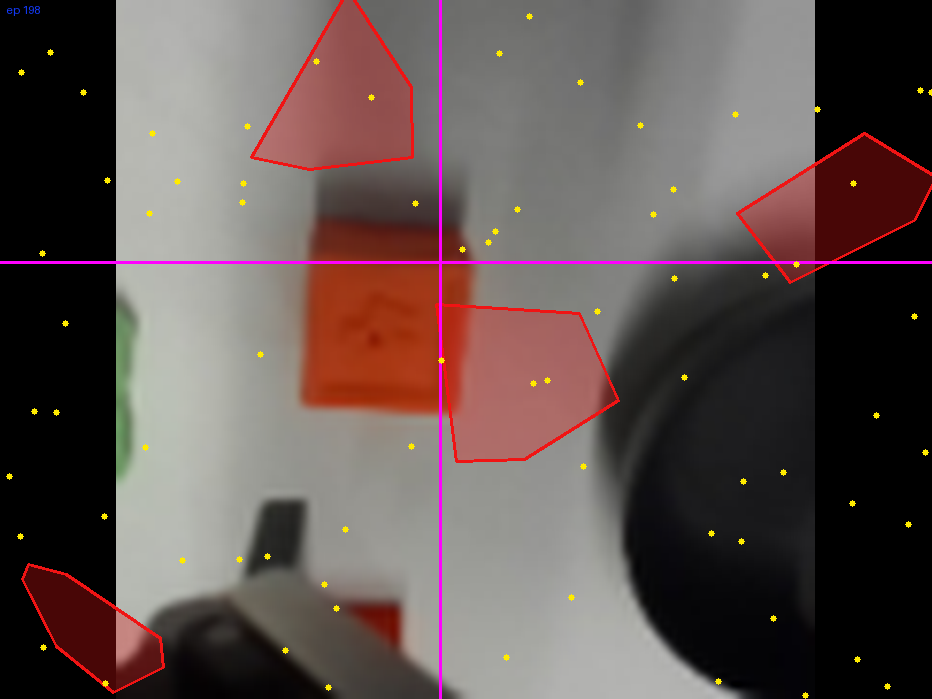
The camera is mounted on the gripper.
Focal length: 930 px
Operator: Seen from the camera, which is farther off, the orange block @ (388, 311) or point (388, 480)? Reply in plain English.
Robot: Point (388, 480) is farther.
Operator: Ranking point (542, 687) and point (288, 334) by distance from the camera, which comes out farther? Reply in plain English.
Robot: I think point (542, 687).
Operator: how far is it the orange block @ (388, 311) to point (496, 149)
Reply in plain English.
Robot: It's about 8.0 centimetres.
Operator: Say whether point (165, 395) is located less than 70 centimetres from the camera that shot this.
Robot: Yes
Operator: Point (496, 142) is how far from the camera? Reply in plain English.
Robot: Approximately 34.8 centimetres.
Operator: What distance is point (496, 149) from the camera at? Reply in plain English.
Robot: 34.9 centimetres or so.
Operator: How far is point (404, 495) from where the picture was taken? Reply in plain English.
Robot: The camera is 39.3 centimetres from point (404, 495).
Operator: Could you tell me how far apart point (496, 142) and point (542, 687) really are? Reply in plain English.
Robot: They're about 25.0 centimetres apart.
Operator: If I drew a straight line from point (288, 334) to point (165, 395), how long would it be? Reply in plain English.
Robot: Straight line: 5.7 centimetres.
